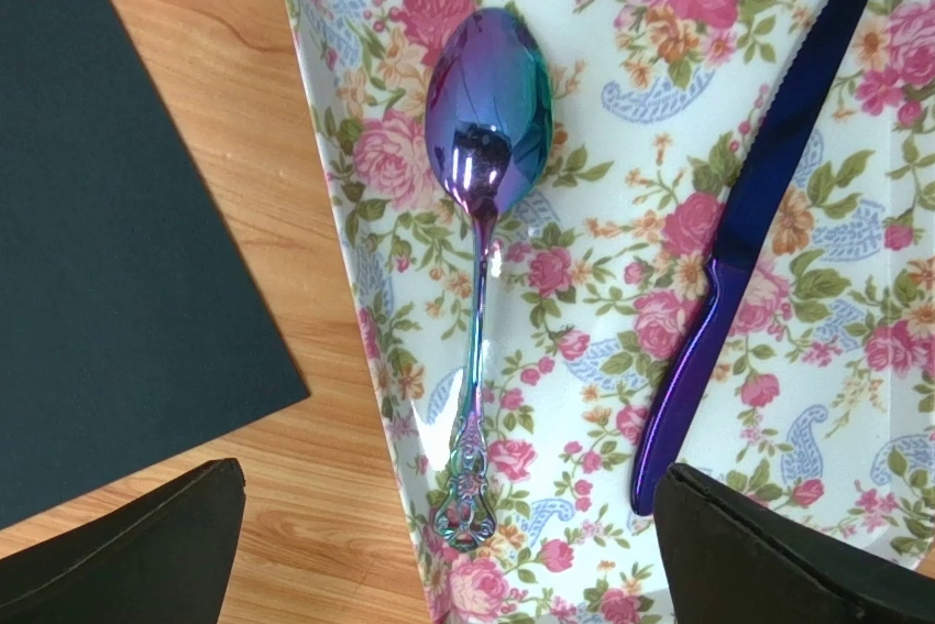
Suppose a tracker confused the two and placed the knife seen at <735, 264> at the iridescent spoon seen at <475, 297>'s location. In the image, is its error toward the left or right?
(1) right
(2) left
(2) left
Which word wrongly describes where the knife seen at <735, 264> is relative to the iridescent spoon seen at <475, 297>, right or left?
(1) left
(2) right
(1) left
